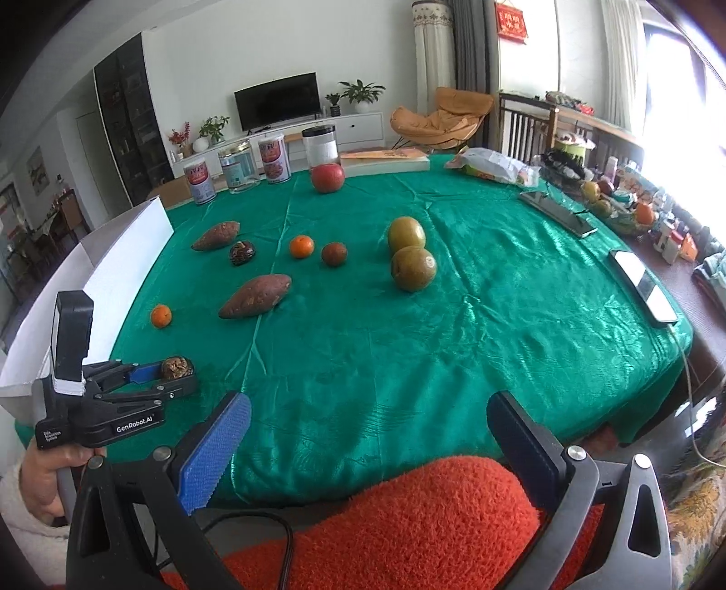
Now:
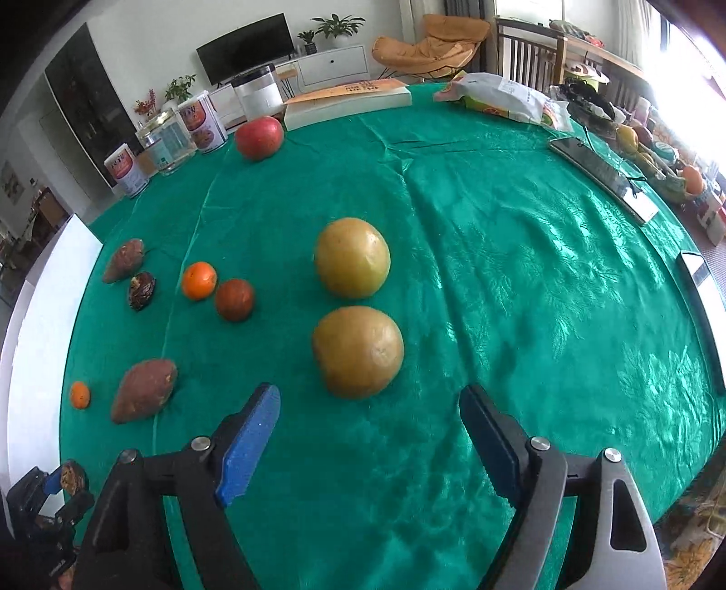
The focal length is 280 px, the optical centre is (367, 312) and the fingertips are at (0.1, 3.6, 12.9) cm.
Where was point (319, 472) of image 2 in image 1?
[391, 329]
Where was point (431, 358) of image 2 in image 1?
[448, 282]
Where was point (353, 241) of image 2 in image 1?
[411, 224]
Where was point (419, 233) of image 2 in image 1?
[437, 236]
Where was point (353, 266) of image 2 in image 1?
[411, 234]
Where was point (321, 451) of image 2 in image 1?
[392, 319]
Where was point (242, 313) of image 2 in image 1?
[341, 259]
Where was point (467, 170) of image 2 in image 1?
[464, 209]
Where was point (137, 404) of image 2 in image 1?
[258, 298]
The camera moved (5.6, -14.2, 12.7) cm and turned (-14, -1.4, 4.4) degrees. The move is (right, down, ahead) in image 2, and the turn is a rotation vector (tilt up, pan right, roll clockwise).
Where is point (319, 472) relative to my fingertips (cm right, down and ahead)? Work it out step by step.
Same point in image 1: (391, 329)
Lens distortion: too large to triangulate
Depth by eye ≈ 13.9 cm
Right of the camera ≈ -2.7 cm
Down from the camera ≈ 9.1 cm
From the fingertips = (right, down, depth) - fingertips = (-2.7, 9.1, 13.9) - (0.1, 3.6, 12.9) = (-2.8, 5.5, 1.0) cm
Would closing now pinch that exact spot? no
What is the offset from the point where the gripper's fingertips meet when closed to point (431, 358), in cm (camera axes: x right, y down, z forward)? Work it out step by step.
Same point in image 1: (448, 282)
Lens distortion: small
Without the rotation = (448, 282) rotated by (14, 1.4, -4.4) degrees = (455, 202)
Disparity in y = 202 - 358 = -156 px
Pixels from centre = 202 - 312 = -110 px
Depth = (focal length · move down - pixels from centre · move ahead) / disparity = (280 · (-14.2) - (-110) · 12.7) / (-156) = (-3976 - (-1397)) / (-156) = -2579 / (-156) = 16.5 cm
Right of the camera ≈ 3.9 cm
Down from the camera ≈ 2.8 cm
From the fingertips = (right, down, depth) - fingertips = (3.9, 2.8, 16.5) - (0.1, 3.6, 12.9) = (3.8, -0.8, 3.6) cm
Would closing now pinch that exact spot? no
